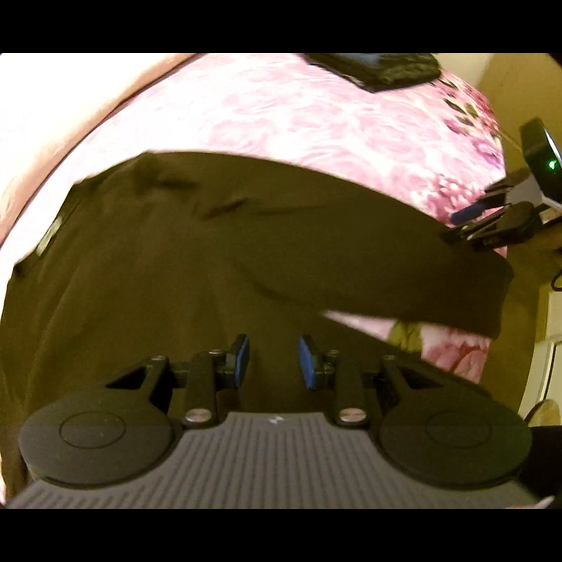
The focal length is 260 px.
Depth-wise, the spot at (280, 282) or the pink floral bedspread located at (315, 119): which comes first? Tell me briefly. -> The spot at (280, 282), I think.
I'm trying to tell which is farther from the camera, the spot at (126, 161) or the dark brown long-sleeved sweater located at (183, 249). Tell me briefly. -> The spot at (126, 161) is farther.
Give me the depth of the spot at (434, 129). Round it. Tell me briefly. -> The depth is 15 in.
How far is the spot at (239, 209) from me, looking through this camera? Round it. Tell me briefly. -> 11 in, roughly.
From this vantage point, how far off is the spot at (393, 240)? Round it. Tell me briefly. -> Roughly 10 in.
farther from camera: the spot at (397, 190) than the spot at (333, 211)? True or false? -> True
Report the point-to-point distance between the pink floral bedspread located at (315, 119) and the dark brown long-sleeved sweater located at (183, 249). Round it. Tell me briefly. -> It's about 11 in.
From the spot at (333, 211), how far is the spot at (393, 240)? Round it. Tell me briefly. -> 3 in or so.
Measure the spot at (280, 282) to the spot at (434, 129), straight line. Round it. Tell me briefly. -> That's roughly 17 in.
